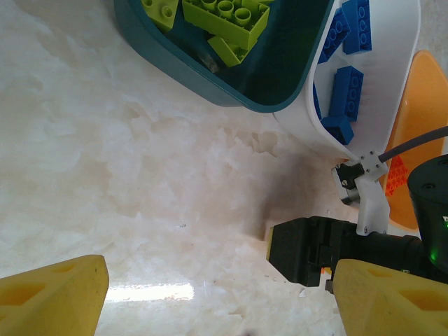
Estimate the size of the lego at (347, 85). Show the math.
Actual span ≈ 6.1 cm
Edges: (343, 114), (350, 67)
Span in pixels = sqrt((350 - 343)^2 + (114 - 67)^2) = 48 px
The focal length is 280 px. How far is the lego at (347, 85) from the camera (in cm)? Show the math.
Distance = focal length * actual span / span in pixels = 280 * 6.1 / 48 = 35.6 cm
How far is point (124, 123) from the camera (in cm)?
22.0
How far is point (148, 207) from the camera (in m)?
0.237
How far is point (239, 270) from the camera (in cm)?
30.2
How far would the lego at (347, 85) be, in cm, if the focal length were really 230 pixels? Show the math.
Distance = focal length * actual span / span in pixels = 230 * 6.1 / 48 = 29.2 cm
